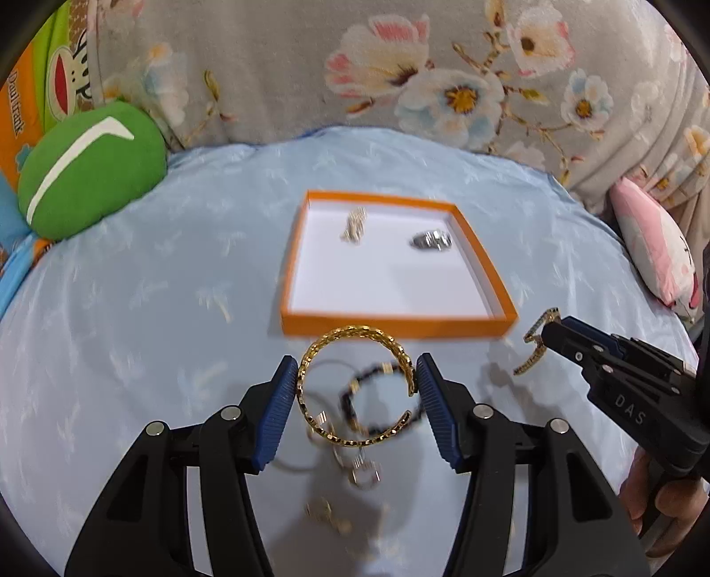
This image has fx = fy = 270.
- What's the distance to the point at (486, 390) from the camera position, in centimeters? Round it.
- 20 cm.
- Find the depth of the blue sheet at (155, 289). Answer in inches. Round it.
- 9 in.
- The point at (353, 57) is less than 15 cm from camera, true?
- No.
